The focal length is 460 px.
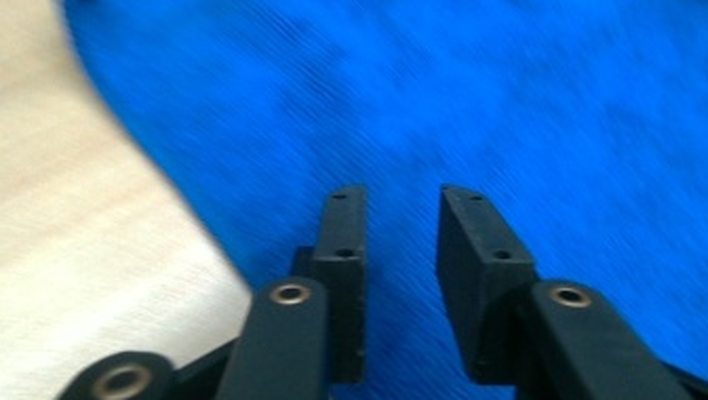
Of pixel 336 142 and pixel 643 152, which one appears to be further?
pixel 643 152

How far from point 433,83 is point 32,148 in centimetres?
13.5

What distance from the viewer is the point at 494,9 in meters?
0.198

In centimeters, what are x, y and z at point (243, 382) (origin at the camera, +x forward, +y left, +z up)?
(5.1, 1.2, -2.0)

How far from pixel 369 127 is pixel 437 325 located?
0.070 m

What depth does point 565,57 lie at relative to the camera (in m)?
0.189

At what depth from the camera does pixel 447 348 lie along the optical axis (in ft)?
0.345

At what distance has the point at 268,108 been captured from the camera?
15.1 centimetres

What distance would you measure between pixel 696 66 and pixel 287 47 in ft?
0.614

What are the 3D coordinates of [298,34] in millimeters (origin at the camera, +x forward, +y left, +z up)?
(164, 20, 59)

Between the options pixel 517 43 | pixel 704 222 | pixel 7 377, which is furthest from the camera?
pixel 517 43

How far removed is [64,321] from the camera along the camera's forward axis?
0.117m

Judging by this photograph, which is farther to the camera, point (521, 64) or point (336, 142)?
point (521, 64)

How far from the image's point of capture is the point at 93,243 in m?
0.129

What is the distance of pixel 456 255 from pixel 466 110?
0.304ft

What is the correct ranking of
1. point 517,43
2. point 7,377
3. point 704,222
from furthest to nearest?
1. point 517,43
2. point 704,222
3. point 7,377

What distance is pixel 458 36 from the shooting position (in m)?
0.186

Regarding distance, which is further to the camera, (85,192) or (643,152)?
(643,152)

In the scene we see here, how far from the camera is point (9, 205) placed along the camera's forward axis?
130 millimetres

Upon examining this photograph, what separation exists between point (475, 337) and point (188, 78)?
128 millimetres

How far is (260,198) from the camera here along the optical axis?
0.417 feet

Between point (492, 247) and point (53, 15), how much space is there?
0.604ft

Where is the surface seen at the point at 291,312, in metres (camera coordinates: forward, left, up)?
(0.064, 0.009, -0.016)
